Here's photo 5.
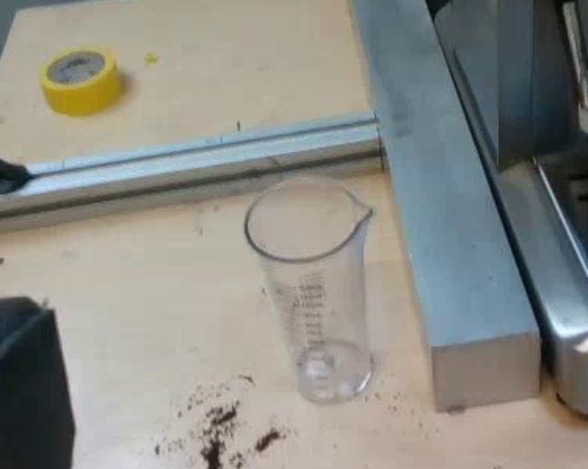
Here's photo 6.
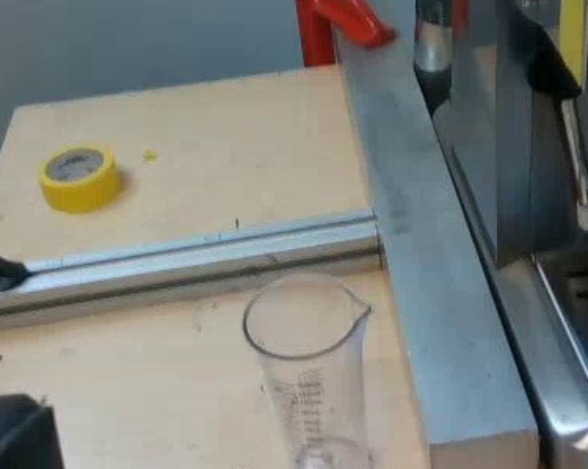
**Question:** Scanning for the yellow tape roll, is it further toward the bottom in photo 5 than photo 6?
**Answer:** no

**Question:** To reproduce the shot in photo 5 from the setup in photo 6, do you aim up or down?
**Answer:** down

